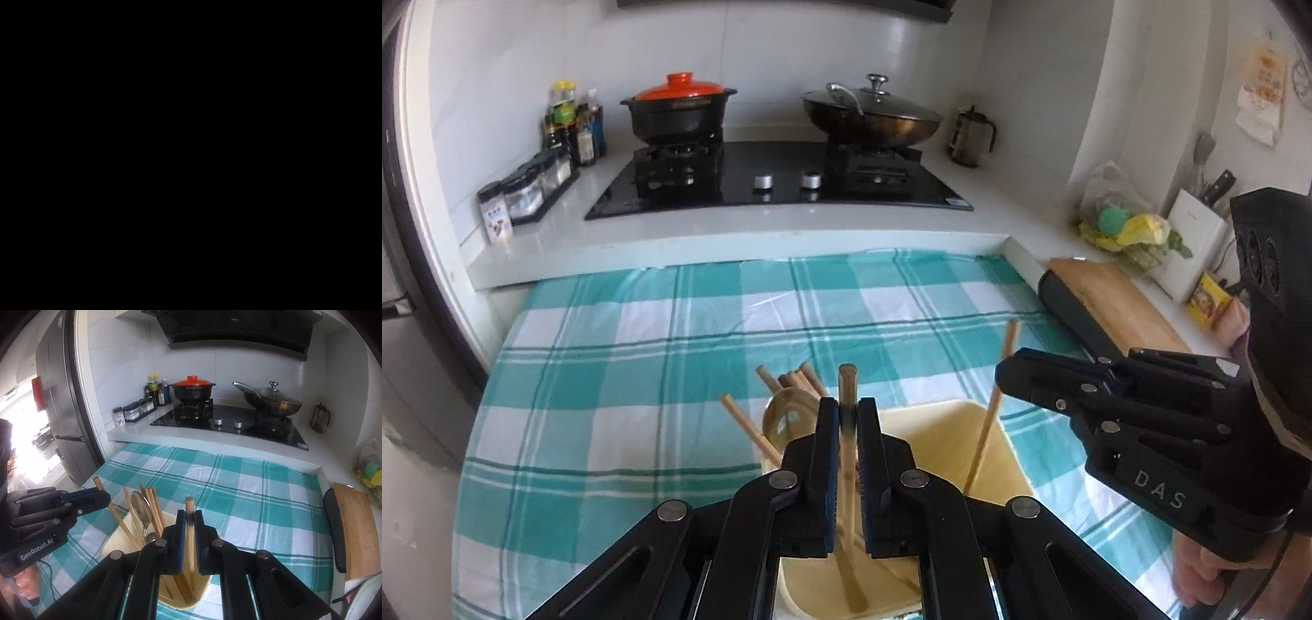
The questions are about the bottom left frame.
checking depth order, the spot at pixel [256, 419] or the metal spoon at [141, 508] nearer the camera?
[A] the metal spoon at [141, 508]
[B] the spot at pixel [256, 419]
A

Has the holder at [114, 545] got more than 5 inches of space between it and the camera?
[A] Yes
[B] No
A

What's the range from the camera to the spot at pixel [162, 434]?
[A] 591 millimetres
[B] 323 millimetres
A

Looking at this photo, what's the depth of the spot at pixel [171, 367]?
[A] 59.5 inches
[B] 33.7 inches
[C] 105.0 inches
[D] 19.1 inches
B

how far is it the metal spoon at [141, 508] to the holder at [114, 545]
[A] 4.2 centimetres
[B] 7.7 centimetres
B

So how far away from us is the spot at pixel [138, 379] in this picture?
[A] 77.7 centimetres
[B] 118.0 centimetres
A

